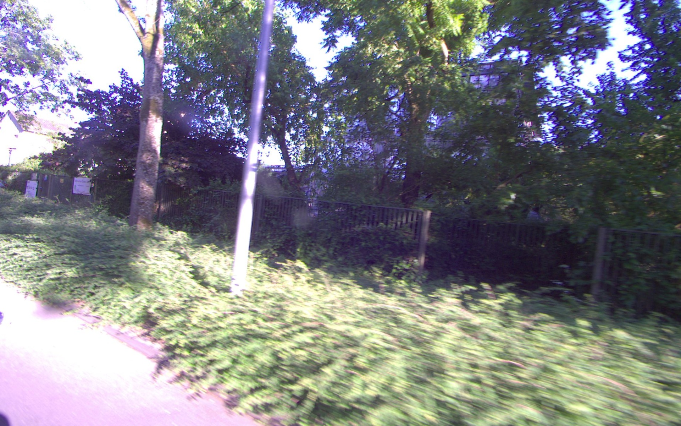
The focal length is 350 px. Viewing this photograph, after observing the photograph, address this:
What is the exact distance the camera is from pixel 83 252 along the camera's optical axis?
16.6 ft

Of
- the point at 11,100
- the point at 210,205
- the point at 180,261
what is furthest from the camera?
the point at 11,100

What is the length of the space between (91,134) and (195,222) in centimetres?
658

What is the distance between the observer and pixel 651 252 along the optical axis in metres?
5.71

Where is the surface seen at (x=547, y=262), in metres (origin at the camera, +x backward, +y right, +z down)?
(-8.17, 4.79, 0.90)

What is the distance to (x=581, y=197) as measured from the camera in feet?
20.8

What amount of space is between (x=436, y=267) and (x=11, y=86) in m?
24.2

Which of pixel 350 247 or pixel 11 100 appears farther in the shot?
pixel 11 100

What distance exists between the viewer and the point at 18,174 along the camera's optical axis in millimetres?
20787

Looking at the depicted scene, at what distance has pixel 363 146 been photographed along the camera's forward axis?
10.4 metres

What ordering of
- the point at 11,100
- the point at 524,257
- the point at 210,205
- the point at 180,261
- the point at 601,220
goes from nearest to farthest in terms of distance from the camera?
the point at 180,261
the point at 601,220
the point at 524,257
the point at 210,205
the point at 11,100

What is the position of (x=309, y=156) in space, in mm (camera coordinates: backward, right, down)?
(-14344, -1352, -2591)

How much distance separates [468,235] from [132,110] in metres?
13.7

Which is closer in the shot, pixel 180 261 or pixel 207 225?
pixel 180 261

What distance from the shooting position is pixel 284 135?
47.4 feet

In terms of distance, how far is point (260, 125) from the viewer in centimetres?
398

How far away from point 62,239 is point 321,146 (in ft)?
33.6

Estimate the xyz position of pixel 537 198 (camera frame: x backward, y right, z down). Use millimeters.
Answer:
(-6912, 3851, -445)

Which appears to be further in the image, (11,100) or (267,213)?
(11,100)

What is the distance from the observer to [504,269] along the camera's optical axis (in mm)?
8576

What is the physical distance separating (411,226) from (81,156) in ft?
41.2

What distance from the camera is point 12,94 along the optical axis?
18.4 m

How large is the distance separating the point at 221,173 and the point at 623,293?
467 inches
